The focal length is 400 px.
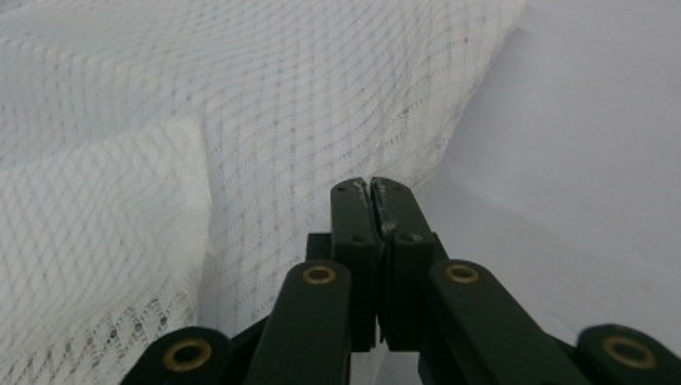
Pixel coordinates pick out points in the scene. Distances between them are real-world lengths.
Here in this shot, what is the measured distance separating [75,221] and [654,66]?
0.713 feet

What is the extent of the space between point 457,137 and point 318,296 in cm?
8.9

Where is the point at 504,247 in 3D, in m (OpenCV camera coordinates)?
(0.051, 0.017, 0.122)

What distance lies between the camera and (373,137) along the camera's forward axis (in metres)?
0.130

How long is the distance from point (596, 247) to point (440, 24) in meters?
0.088

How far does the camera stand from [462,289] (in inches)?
2.67

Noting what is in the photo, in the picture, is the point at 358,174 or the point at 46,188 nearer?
the point at 358,174

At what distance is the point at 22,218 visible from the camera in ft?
0.507

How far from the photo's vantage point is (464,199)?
13.1 cm

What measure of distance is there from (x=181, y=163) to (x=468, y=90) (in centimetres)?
10.4

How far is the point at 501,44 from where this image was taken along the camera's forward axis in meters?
0.145

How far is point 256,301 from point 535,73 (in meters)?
0.127

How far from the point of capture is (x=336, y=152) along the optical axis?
0.131 m

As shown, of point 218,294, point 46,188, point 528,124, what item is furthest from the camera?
point 46,188

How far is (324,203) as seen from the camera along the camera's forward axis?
120mm

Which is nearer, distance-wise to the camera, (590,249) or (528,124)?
(590,249)

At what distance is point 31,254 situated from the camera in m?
0.144

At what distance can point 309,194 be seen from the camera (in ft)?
0.406

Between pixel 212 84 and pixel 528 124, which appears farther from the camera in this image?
pixel 212 84

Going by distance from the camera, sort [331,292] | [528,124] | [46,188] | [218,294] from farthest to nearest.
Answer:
1. [46,188]
2. [528,124]
3. [218,294]
4. [331,292]

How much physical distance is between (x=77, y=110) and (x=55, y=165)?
26mm

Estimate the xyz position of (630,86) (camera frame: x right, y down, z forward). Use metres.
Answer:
(0.102, -0.037, 0.138)

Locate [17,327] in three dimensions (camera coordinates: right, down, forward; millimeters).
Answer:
(-103, 43, 126)
